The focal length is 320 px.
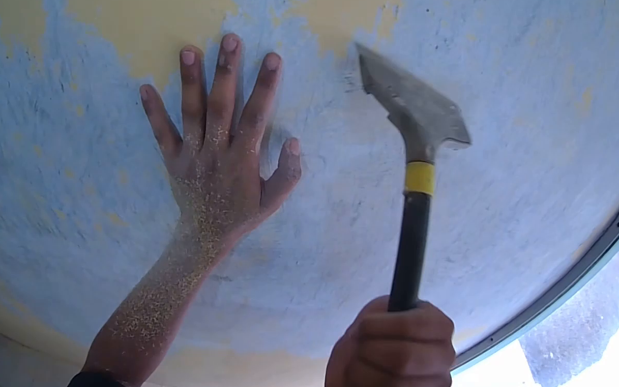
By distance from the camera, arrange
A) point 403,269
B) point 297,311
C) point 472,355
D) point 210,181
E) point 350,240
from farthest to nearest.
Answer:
point 472,355
point 297,311
point 350,240
point 210,181
point 403,269

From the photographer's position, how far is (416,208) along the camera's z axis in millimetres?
191

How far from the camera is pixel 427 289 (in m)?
0.516

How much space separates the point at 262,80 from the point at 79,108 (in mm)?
165

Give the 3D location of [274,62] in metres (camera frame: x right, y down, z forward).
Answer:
(-0.024, -0.091, 0.209)

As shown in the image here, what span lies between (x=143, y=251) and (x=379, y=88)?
0.335 metres

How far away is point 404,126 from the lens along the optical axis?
203 mm

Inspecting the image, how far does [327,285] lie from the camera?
1.489ft

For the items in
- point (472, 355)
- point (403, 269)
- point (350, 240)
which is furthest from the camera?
point (472, 355)

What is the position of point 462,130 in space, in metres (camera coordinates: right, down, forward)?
(0.118, -0.045, 0.221)

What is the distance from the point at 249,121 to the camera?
22.3cm

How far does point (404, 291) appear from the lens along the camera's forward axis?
18.3 cm

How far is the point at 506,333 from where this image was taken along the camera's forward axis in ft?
3.078

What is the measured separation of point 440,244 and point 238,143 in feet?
1.058

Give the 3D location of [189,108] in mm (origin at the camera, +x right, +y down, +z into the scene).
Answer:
(-88, -62, 218)

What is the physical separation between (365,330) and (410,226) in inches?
2.68

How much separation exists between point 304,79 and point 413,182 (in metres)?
0.110

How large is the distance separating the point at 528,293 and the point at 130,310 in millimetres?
915

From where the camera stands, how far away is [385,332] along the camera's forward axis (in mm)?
161

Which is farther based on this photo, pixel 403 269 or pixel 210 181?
pixel 210 181

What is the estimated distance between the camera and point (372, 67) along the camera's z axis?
200 mm

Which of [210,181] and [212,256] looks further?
[212,256]

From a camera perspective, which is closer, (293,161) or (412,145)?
(412,145)
